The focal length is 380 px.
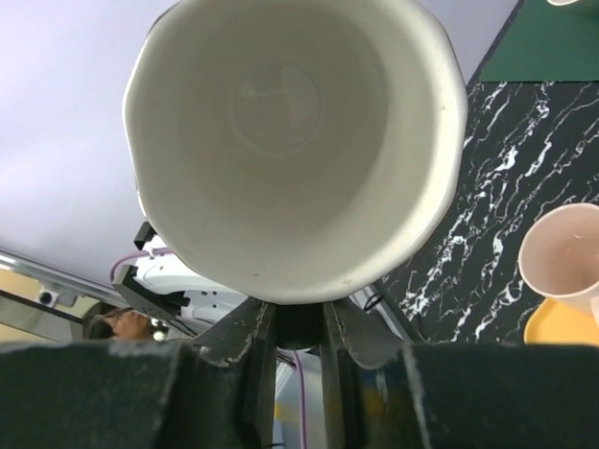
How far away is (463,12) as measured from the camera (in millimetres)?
732

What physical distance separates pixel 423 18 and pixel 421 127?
1.01 inches

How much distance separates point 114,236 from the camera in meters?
0.794

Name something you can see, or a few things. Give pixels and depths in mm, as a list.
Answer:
- pink mug (568, 254): 352 mm

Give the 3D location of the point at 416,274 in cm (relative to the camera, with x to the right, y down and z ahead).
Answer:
(19.9, 8.6, 63.9)

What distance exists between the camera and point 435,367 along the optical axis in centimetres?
3.7

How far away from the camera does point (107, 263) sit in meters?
0.812

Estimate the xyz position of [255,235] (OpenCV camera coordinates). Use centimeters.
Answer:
(-1.3, 0.3, 11.6)

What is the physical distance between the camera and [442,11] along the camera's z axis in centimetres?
72.7

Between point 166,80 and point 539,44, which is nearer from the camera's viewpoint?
point 166,80

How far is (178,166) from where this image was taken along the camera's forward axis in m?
0.106

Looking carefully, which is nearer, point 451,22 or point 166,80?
point 166,80

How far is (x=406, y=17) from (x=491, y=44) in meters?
0.811

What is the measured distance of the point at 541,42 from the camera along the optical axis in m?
0.590

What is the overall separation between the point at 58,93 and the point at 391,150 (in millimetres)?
776

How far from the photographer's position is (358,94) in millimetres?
115

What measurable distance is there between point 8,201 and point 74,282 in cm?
20.2
